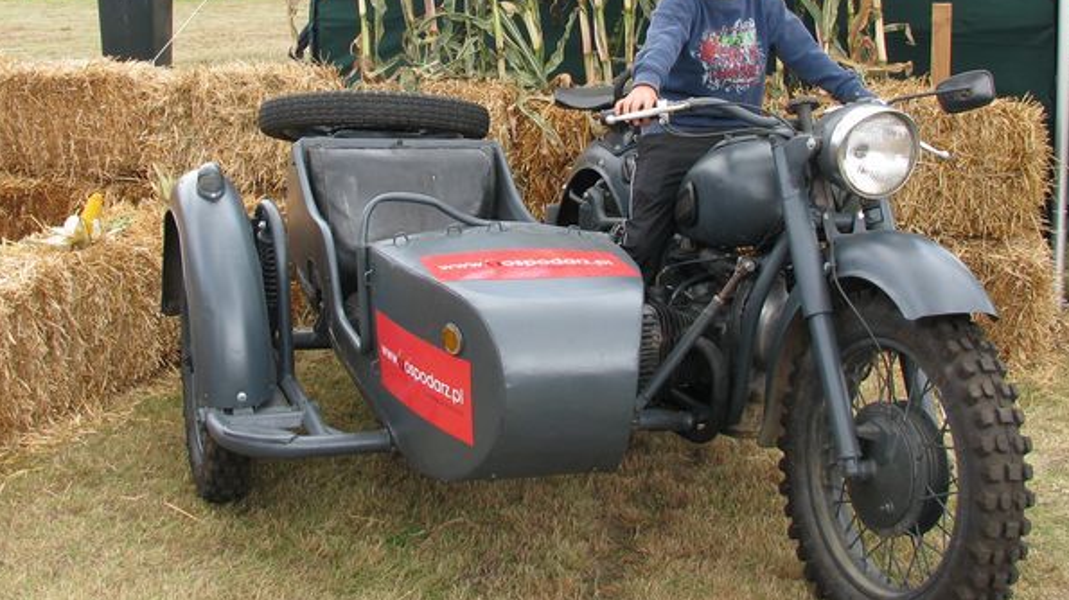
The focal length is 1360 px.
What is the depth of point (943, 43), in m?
5.03
